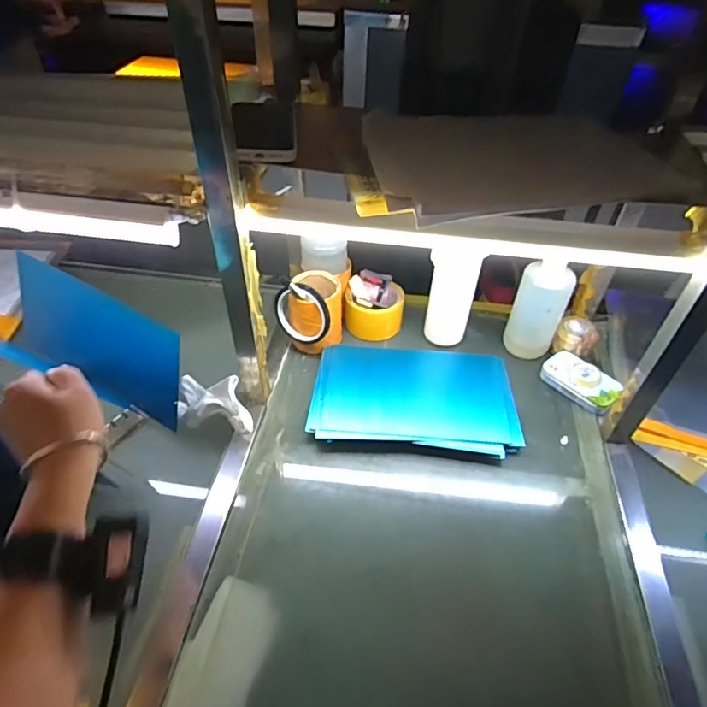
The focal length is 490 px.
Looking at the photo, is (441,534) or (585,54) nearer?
(441,534)

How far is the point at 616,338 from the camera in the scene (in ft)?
2.70

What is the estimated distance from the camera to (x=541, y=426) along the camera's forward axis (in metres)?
0.70

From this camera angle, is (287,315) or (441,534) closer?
(441,534)

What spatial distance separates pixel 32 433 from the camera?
38.3 cm

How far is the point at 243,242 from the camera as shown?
21.06 inches

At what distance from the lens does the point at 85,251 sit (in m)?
0.94

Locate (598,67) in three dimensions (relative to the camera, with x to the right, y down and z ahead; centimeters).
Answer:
(56.7, -65.5, 120.3)

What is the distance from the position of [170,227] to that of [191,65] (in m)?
0.16

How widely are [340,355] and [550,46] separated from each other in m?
1.49

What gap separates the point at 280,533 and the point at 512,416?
0.35 metres

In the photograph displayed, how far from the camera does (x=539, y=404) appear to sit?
736 mm

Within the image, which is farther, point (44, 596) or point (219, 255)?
point (219, 255)

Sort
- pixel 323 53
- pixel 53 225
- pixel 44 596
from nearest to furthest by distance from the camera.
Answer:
pixel 44 596 < pixel 53 225 < pixel 323 53

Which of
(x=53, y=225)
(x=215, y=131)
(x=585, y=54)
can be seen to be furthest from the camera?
(x=585, y=54)

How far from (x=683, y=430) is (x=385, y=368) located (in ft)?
1.46

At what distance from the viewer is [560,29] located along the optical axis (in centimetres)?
159.4

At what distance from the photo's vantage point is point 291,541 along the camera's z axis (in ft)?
1.83

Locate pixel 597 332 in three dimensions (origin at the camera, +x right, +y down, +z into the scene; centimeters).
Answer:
(39.5, -3.0, 80.4)

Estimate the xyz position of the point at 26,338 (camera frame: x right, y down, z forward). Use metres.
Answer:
(-0.501, -0.021, 0.750)

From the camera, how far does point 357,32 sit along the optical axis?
1332mm

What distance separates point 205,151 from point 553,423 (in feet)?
1.84

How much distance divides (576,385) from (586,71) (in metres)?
0.89
